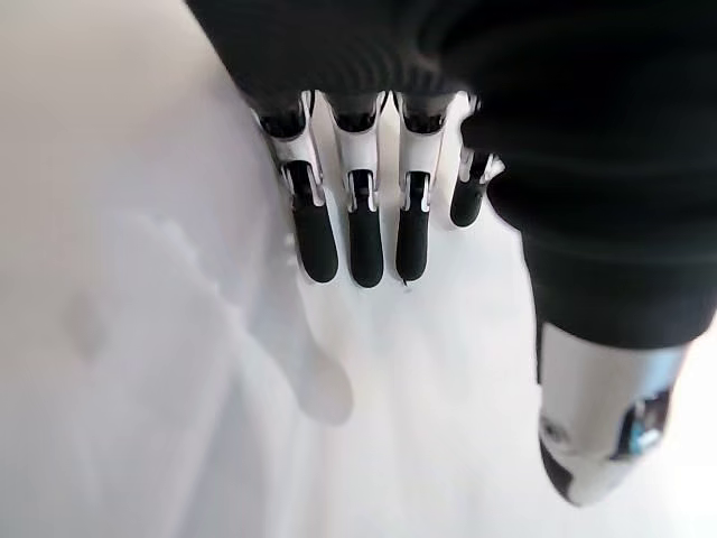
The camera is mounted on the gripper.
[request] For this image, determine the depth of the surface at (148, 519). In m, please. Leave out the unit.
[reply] 0.127
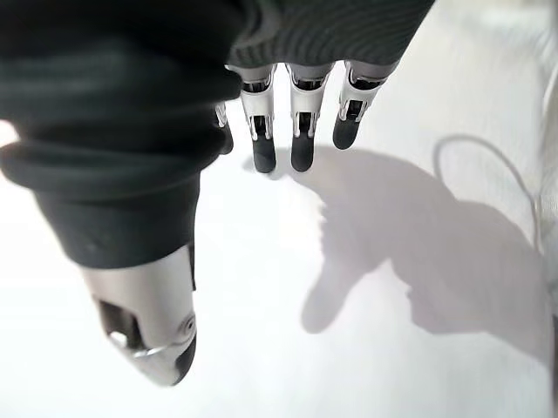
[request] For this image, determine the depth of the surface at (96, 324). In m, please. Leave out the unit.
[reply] 0.190
